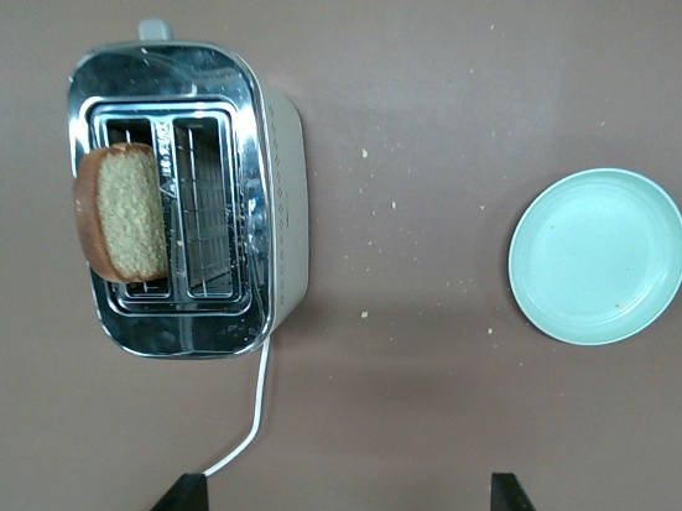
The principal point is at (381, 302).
From the gripper camera's point of view, where exactly is the toaster? Please answer with x, y, z in m using the axes x forward, y left, z up. 0.357, 0.119, 0.127
How many m is the bread slice from the camera along each axis? The axes are x forward, y left, z up; give signed x, y, z. 0.347, 0.192, 0.085
